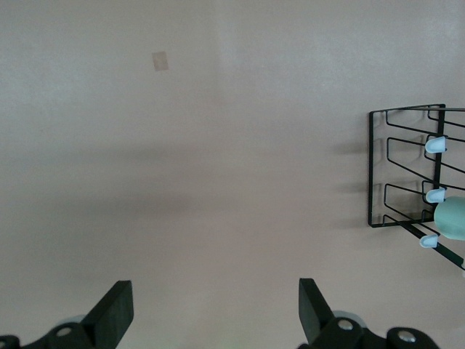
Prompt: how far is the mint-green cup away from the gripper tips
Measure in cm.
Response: approximately 39.2 cm

